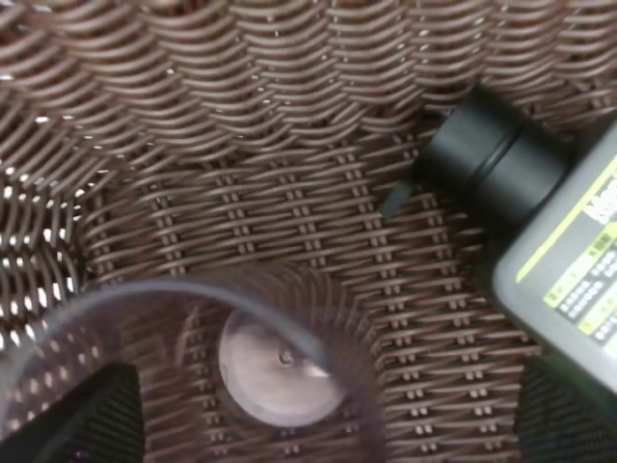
**Question:** How far should I advance the hand so its fingertips are level with the dark flat pump bottle at (563, 260)?
**Answer:** 2.8 cm

**Question:** Forward gap along the approach axis between gripper tips and the translucent mauve cup at (280, 365)?
**Answer:** 6.5 cm

**Question:** gripper has to go right for the translucent mauve cup at (280, 365)?
**Answer:** no

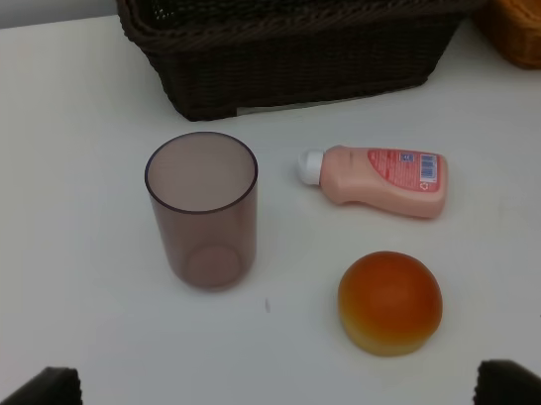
**Question:** How far should I advance the hand so its fingertips are level with the peach?
**Answer:** 22.7 cm

**Question:** gripper has to go right for the peach?
**Answer:** yes

